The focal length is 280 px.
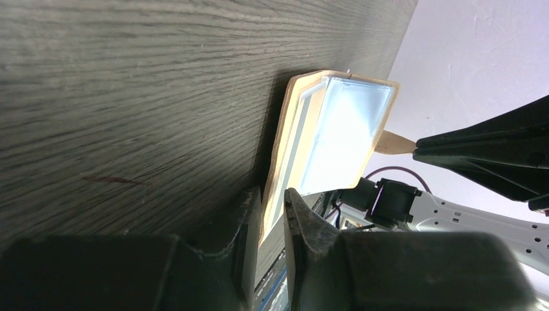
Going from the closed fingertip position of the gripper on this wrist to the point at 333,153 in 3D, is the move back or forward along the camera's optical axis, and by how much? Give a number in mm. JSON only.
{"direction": "forward", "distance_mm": 68}

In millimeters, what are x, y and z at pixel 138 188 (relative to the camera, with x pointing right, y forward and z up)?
(-36, 74, -8)

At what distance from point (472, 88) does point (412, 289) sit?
0.779 meters

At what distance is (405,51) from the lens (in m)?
0.680

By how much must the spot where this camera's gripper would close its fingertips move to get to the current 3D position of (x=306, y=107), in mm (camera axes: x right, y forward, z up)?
(20, 4, 45)

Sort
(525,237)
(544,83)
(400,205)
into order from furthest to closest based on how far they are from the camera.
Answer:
1. (544,83)
2. (400,205)
3. (525,237)

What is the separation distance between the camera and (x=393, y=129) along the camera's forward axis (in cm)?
75.8

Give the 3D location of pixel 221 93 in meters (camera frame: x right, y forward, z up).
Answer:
(-0.017, 0.092, 0.021)

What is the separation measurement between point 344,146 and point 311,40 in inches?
3.87

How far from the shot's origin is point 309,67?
6.14 inches

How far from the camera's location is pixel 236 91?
0.325ft

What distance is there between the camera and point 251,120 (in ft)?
0.389

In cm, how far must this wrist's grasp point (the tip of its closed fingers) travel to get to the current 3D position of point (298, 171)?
4.4

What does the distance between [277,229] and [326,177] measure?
62 millimetres

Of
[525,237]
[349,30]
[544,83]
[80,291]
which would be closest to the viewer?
[80,291]

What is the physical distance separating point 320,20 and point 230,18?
0.078 meters

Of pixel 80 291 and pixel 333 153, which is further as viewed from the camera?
pixel 333 153

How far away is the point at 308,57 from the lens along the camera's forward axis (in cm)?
14.9

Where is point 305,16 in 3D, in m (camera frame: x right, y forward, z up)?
(0.014, 0.127, 0.064)

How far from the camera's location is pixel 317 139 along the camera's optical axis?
197 mm

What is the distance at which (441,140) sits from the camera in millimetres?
206

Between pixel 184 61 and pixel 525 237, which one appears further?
pixel 525 237

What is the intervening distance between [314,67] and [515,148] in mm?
129

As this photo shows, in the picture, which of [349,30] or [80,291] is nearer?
[80,291]

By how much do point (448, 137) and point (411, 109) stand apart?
576 millimetres

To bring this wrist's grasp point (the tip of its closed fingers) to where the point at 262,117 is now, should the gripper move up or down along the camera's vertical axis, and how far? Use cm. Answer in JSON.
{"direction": "up", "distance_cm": 3.6}

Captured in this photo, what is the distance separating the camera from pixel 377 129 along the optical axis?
23.0cm
